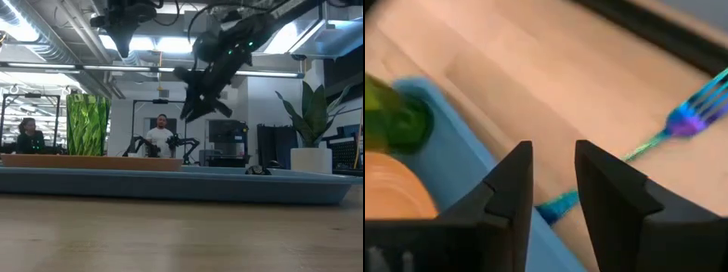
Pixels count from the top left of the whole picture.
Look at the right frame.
> Distance between end-effector fingertips and the fork at pixel (699, 106) (centimeters)? Round it.
Approx. 17 centimetres
